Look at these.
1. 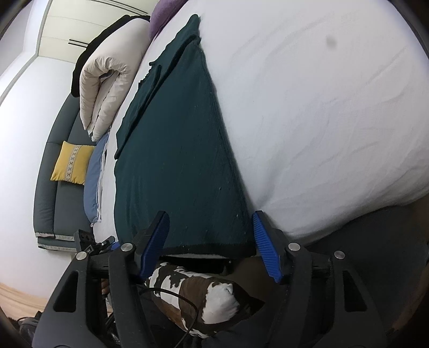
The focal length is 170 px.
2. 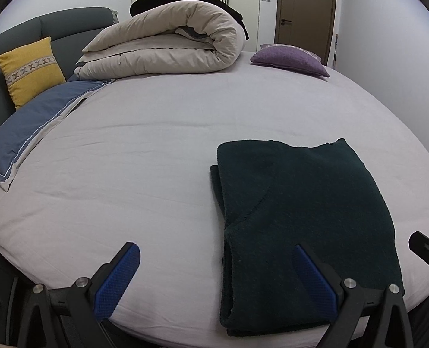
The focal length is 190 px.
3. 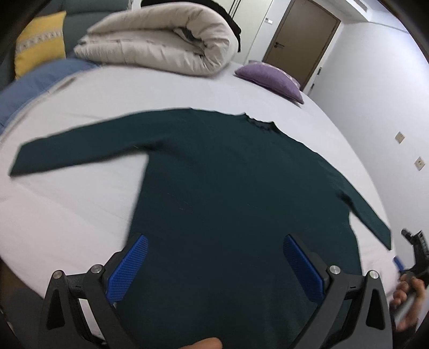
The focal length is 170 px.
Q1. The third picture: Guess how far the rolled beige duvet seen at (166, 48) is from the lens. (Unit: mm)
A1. 511 mm

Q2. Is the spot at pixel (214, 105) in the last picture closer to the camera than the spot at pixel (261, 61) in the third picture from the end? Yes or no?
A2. No

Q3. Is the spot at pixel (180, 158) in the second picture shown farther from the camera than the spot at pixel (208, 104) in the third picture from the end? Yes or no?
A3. Yes

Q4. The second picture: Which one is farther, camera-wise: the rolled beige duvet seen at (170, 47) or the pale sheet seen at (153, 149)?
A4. The rolled beige duvet

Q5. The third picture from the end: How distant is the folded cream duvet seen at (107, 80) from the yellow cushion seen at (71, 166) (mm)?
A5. 892 mm

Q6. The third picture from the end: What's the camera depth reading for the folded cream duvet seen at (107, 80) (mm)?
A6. 767 mm

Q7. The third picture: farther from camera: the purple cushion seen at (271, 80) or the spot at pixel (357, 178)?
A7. The purple cushion seen at (271, 80)

